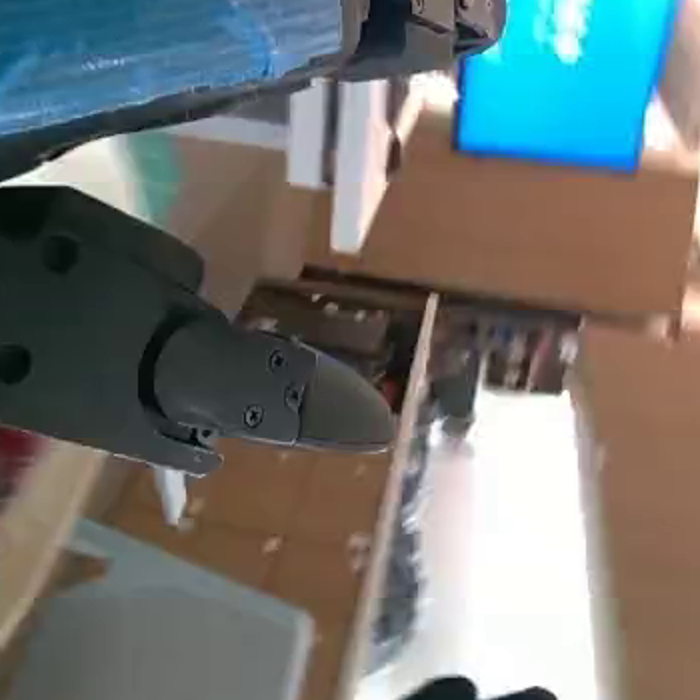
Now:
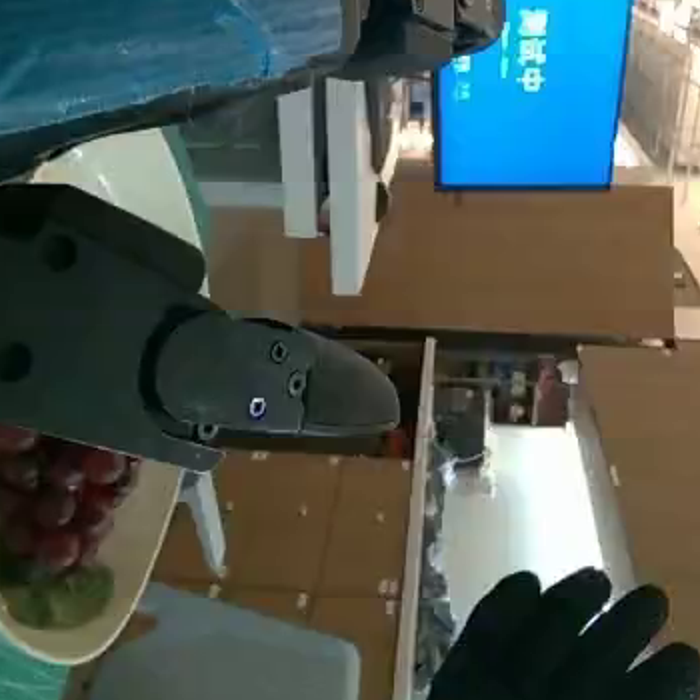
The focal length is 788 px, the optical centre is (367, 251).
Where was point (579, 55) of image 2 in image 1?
[621, 27]
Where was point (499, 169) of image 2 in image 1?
[519, 138]
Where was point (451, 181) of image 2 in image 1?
[469, 144]
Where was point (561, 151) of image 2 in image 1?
[586, 126]
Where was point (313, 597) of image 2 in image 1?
[283, 540]
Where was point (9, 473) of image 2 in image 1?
out of view
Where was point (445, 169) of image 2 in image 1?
[464, 131]
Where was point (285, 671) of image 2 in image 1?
[231, 635]
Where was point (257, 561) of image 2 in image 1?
[230, 501]
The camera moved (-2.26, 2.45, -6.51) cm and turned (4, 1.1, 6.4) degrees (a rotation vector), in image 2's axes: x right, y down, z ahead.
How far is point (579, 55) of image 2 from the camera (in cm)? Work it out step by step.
Same point in image 1: (621, 27)
Lens distortion: small
Without the rotation = (621, 27) rotated by (-4, -1.1, -6.4) degrees = (577, 61)
Disparity in y = 61 - 55 = 6 px, too small to triangulate
Depth ≈ 132.4 cm
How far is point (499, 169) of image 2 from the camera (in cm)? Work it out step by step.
Same point in image 1: (519, 138)
Lens distortion: small
Without the rotation = (519, 138) rotated by (-4, -1.1, -6.4) degrees = (492, 179)
Disparity in y = 179 - 169 = 10 px
Pixels from centre = 179 - 251 = -72 px
Depth = (focal length × move down - pixels from centre × move ahead) / disparity = (788 × 2.45 - (-72) × (-6.51)) / 10 = (1930.6 - 468.72) / 10 = 1461.88 / 10 = 146.2 cm
